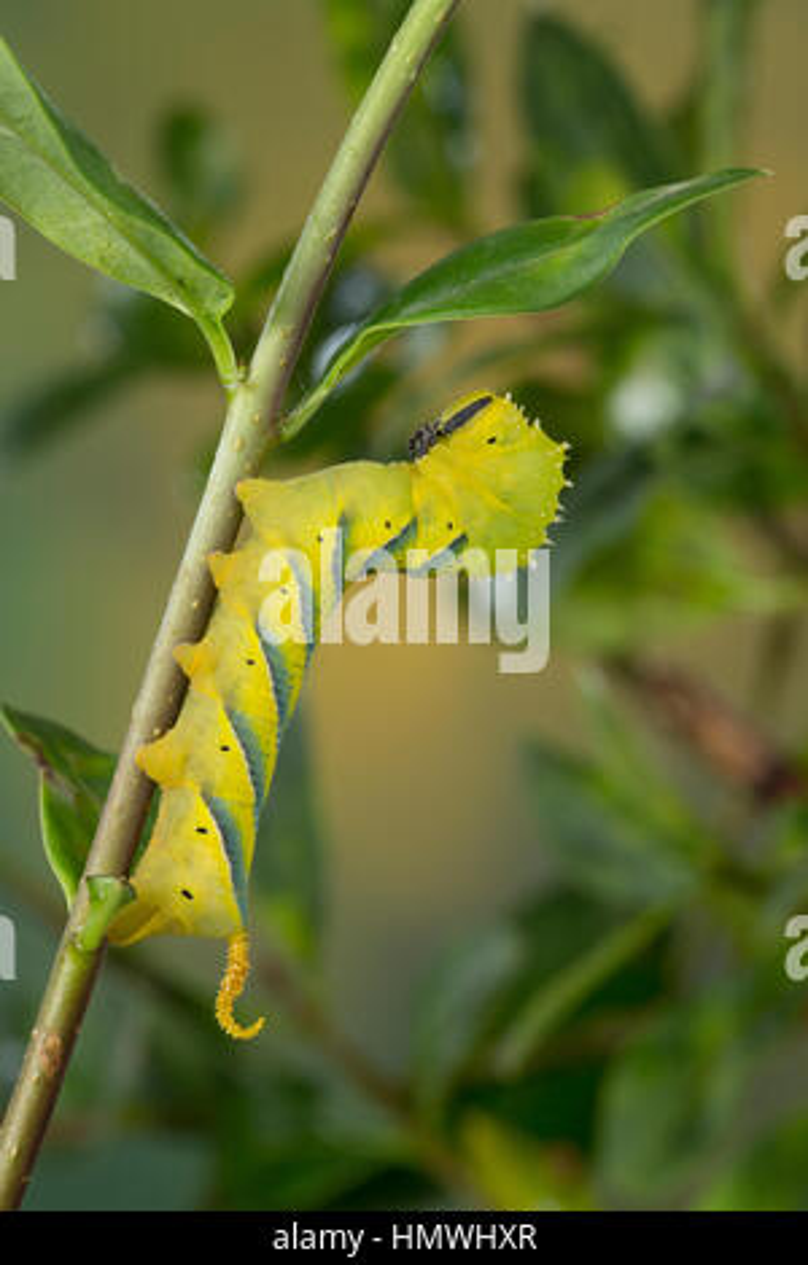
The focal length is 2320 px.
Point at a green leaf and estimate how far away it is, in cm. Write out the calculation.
Location: (518, 273)
Edges: (286, 423), (750, 170)
Size in the image = sqrt((750 - 286)^2 + (423 - 170)^2) = 528 px
True size: about 6.3 cm
Depth = focal length * true size / size in the image = 2320 * 6.3 / 528 = 27.7 cm
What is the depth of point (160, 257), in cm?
27.9
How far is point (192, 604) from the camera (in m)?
0.25
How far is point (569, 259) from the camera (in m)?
0.28
